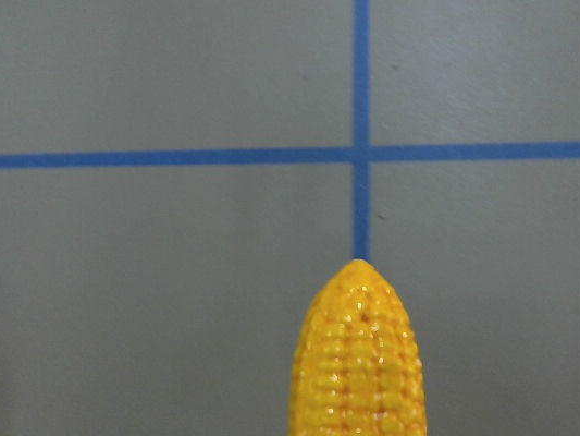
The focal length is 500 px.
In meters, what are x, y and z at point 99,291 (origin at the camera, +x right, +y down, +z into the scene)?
(-0.114, 0.044, 0.304)

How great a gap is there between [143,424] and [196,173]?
148 millimetres

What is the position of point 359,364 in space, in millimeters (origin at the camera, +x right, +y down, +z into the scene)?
(19, 39, 133)

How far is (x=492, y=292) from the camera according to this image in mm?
263

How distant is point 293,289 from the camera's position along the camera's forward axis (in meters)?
0.283

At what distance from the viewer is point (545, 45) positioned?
11.83 inches

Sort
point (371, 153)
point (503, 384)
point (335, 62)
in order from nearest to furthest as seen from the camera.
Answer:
point (503, 384)
point (371, 153)
point (335, 62)

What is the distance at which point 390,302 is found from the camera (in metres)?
0.148

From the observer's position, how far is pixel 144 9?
362mm

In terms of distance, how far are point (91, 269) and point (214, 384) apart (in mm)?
104

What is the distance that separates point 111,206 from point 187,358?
108 millimetres

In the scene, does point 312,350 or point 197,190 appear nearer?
point 312,350

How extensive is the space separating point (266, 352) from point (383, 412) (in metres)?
0.156

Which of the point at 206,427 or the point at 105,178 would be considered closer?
the point at 206,427

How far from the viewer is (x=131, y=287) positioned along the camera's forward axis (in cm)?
30.1

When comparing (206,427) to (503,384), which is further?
(206,427)

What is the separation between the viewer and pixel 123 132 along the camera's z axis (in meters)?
0.334

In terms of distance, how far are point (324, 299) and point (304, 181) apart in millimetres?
157

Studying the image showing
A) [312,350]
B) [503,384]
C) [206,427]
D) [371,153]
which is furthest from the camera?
[371,153]

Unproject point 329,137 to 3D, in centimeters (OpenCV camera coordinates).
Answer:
(2.4, -4.9, 30.7)

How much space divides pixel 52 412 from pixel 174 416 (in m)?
0.073

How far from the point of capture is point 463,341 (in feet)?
0.847

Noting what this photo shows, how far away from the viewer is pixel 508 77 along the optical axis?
298 millimetres
